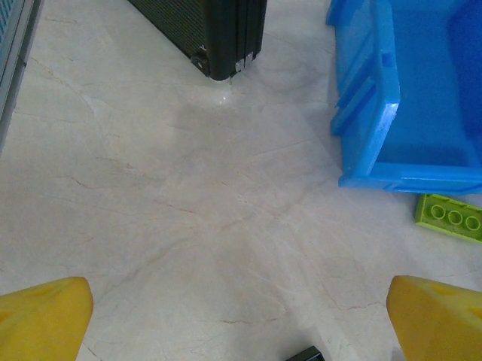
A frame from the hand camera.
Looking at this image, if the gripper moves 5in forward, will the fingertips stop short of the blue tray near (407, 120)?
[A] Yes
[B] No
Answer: A
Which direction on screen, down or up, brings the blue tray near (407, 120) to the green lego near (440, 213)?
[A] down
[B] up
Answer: A
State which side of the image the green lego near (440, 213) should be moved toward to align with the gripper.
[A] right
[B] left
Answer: B
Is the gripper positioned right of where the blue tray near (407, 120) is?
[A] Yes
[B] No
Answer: B
